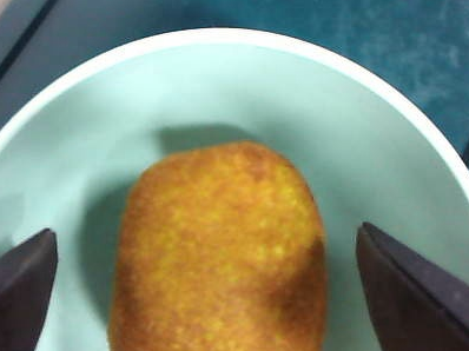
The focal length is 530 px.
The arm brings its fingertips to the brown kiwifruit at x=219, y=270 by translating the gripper 0.1 cm to the right, 0.5 cm down and 0.5 cm back.
